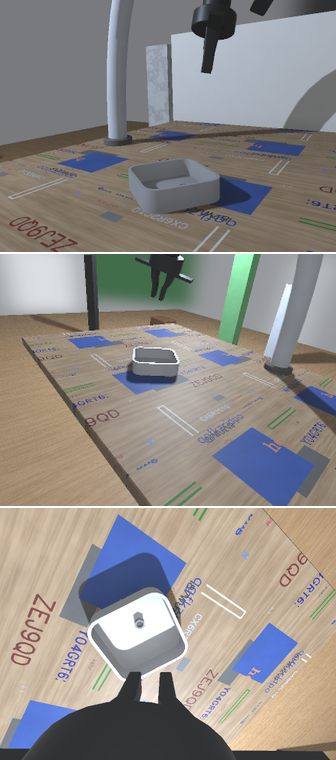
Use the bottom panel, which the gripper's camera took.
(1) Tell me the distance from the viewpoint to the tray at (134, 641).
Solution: 34.2 cm
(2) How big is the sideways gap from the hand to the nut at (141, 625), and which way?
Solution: Left 3.3 cm
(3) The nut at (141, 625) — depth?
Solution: 32.7 cm
